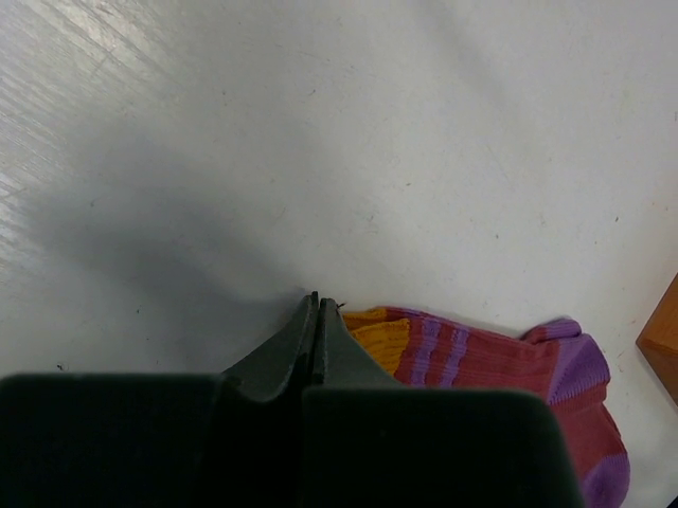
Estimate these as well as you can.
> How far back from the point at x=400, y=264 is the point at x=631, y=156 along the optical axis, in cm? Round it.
About 7 cm.
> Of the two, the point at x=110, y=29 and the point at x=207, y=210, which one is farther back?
The point at x=207, y=210.
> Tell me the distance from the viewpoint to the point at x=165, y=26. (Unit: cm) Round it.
About 11 cm.
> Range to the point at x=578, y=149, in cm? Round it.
About 22 cm.
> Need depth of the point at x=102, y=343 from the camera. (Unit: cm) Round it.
About 12 cm.
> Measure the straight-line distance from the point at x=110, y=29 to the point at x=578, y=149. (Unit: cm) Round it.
About 22 cm.
